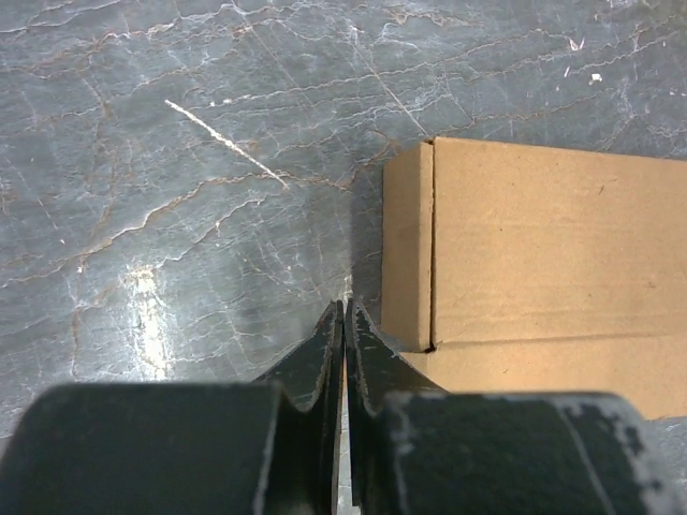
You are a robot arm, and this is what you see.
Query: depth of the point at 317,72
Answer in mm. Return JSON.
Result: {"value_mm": 216}
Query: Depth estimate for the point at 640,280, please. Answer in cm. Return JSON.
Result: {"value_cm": 20.9}
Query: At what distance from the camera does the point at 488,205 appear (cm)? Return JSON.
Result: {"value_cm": 18.5}
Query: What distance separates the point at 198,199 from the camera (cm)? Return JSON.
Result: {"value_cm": 20.2}
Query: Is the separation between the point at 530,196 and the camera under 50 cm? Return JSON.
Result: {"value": true}
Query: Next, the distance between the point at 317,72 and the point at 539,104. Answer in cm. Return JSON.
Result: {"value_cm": 13.7}
